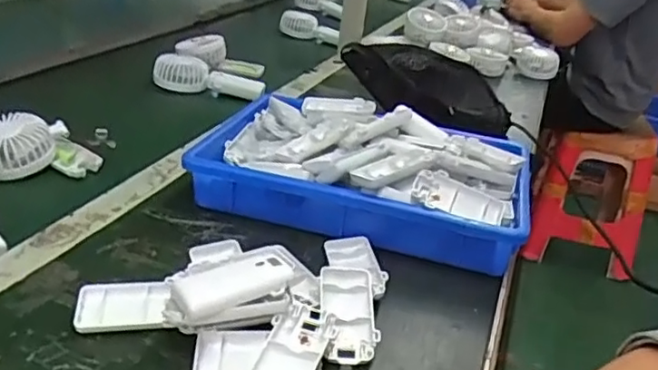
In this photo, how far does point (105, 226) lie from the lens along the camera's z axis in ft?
2.081

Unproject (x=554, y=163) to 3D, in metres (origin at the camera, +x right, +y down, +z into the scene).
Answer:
(0.802, -0.076, 2.122)

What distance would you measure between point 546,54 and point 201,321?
1172 mm

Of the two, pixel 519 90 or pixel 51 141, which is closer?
pixel 51 141

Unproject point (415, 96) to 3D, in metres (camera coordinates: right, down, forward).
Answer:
(0.138, -0.141, 0.962)

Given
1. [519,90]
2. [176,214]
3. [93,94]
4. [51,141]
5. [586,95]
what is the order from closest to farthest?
[176,214]
[51,141]
[93,94]
[519,90]
[586,95]

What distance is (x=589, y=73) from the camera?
6.104 feet

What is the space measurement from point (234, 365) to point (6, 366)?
0.165 metres

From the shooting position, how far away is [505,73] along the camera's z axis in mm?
1361

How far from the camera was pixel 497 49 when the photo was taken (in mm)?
1406

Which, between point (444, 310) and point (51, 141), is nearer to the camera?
point (444, 310)

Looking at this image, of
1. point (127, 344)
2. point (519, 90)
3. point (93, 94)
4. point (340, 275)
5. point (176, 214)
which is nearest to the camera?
point (127, 344)

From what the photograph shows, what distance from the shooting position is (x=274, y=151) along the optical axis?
73.7 centimetres

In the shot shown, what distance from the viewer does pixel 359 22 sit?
1472 millimetres

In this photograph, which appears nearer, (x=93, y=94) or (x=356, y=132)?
(x=356, y=132)

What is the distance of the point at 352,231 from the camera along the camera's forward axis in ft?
2.135

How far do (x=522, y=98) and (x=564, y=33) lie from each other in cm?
61.8

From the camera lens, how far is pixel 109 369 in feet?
1.537

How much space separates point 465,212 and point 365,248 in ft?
0.361

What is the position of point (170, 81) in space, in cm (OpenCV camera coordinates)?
(-27.8, -18.3, 108.8)

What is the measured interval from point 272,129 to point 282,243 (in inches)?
8.08

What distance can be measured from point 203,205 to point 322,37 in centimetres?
98.3

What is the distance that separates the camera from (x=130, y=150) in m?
1.132
